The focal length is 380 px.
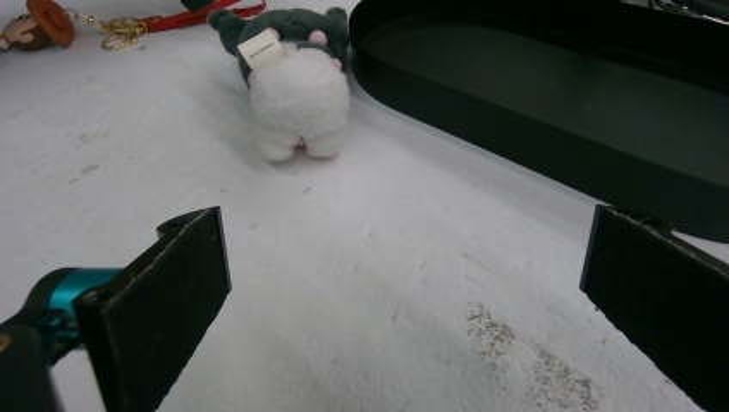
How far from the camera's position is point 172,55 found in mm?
294

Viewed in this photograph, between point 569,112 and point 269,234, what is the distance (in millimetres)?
190

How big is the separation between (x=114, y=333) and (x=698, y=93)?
0.317 metres

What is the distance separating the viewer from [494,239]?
0.555 ft

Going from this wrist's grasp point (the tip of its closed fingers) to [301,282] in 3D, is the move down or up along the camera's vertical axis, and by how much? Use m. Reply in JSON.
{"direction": "down", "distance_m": 0.026}

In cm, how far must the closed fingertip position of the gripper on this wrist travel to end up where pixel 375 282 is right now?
5.2

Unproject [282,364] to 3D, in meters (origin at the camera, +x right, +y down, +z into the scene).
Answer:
(-0.030, 0.058, 0.137)

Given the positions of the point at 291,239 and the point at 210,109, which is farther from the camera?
the point at 210,109

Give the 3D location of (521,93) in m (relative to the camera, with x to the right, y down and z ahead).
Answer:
(0.102, -0.073, 0.241)

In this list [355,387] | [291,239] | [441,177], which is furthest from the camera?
[441,177]

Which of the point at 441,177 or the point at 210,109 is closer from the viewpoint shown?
the point at 441,177

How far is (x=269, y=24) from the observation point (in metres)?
0.200

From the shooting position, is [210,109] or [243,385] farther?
[210,109]

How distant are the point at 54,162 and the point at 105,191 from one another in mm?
49

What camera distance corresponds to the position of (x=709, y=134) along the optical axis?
8.18 inches

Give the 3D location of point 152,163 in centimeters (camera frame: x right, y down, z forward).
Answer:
(-12.0, -2.4, 21.1)

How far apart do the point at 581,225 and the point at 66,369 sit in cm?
21.5

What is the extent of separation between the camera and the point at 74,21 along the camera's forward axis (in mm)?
345

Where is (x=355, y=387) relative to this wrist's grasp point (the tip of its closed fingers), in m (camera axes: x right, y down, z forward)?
(-0.012, 0.057, 0.018)

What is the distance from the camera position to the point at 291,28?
0.201 m

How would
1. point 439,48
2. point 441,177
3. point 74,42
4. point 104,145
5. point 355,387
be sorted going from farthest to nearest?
point 74,42 → point 439,48 → point 104,145 → point 441,177 → point 355,387

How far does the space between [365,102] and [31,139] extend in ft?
0.686

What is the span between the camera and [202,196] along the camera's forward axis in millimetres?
193

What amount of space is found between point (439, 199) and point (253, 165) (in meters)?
0.102

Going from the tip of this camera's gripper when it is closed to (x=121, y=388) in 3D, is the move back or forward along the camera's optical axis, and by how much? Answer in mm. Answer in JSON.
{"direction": "back", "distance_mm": 55}

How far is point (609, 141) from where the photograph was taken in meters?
0.208

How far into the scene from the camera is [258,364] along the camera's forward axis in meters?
0.137
